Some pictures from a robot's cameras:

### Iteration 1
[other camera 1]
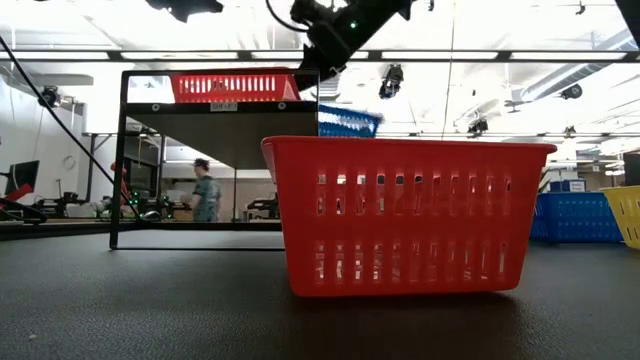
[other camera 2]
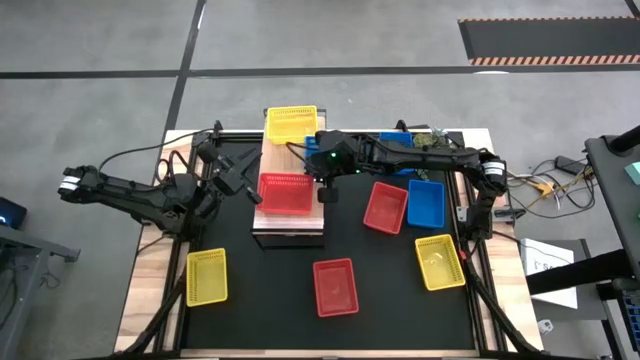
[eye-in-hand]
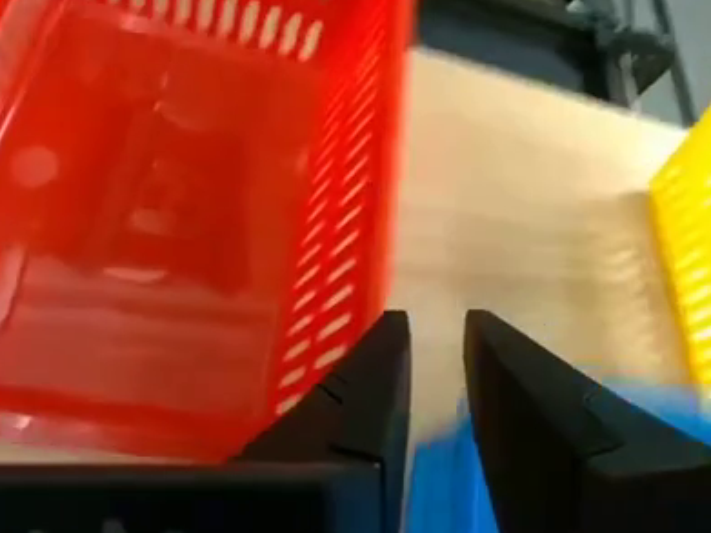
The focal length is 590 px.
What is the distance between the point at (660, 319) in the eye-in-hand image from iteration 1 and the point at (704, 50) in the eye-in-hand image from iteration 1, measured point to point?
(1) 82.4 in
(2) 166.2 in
1


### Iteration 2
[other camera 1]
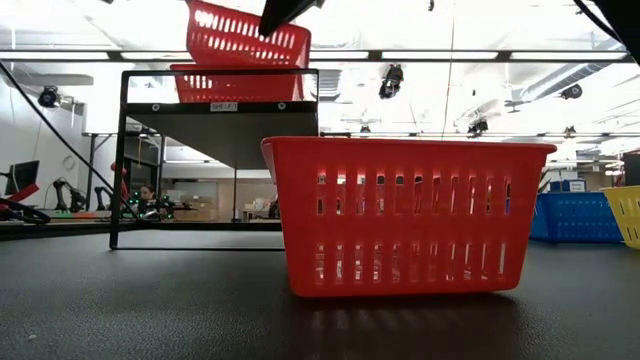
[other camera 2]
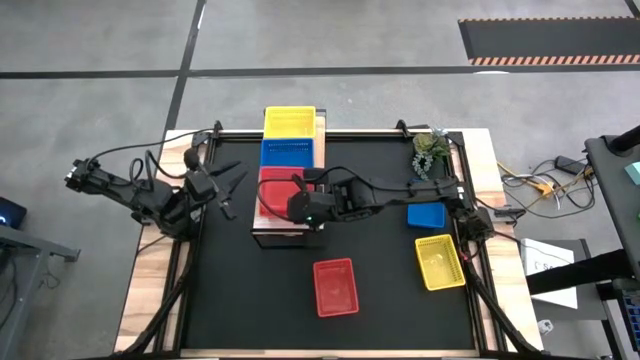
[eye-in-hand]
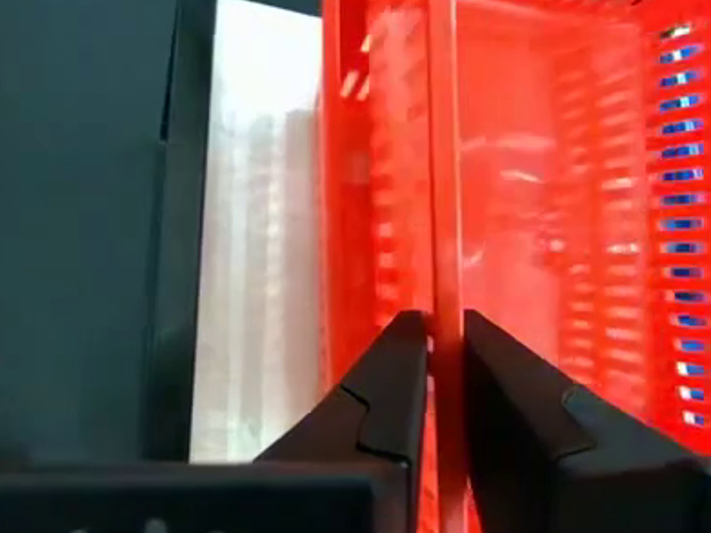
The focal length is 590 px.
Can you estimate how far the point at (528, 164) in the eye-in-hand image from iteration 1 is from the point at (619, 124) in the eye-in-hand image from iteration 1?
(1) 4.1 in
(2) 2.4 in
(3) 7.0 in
2

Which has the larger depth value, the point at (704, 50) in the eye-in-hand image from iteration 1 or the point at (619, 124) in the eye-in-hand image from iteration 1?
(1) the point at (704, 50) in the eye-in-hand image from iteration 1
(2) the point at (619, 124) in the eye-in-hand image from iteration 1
1

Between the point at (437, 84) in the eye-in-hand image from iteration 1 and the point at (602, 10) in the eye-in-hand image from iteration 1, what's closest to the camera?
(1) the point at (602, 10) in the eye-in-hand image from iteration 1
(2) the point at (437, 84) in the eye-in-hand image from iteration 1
2

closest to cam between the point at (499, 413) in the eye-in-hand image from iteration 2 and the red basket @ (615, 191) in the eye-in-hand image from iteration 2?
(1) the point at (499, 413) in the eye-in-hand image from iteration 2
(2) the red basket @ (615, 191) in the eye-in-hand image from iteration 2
1

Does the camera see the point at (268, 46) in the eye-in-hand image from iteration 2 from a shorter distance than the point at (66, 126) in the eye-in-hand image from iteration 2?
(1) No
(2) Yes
2

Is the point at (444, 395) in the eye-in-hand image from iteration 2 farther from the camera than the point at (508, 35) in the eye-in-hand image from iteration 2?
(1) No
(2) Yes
1

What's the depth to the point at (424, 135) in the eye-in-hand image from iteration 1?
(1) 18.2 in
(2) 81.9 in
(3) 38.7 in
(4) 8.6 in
4

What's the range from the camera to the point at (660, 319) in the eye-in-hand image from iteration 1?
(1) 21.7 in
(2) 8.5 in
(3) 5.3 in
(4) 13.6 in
2

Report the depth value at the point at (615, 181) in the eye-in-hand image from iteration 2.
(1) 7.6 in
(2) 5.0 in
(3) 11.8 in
1

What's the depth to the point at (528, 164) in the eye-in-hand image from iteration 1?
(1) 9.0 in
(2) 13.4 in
1

